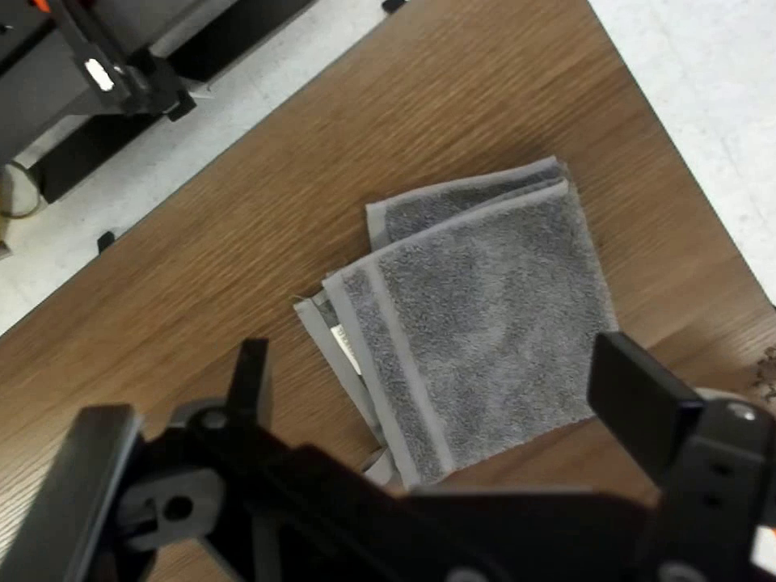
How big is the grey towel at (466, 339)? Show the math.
Physical size ≈ 17.7 cm
Opposite edges: (364, 381), (605, 284)
Size in pixels = √((605 - 364)² + (381 - 284)²) = 260 px
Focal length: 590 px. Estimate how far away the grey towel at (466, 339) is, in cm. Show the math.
Distance = focal length · physical size / size in pixels = 590 · 17.7 / 260 = 40.2 cm
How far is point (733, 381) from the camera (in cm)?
42.3
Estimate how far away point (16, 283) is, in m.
1.20
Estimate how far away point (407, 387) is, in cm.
42.0
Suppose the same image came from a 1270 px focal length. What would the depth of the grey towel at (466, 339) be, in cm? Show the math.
Distance = focal length · physical size / size in pixels = 1270 · 17.7 / 260 = 86.5 cm
